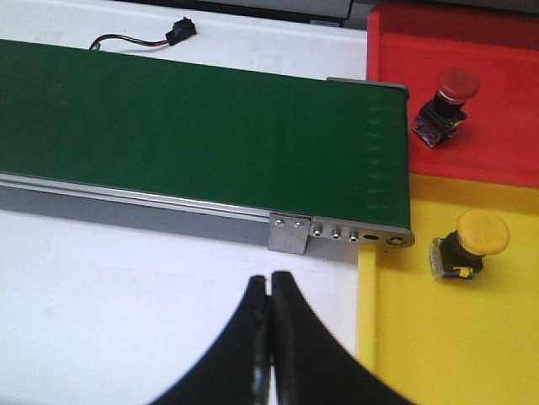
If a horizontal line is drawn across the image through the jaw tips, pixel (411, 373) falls below it.
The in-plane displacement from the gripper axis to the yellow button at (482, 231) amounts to 0.159 m right and 0.065 m down.
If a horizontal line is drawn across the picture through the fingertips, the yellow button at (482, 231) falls above it.
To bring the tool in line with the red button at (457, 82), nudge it right.
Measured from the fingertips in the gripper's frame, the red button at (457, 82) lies 0.176 m right, 0.032 m up and 0.298 m forward.
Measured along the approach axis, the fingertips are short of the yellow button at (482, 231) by 0.181 m.
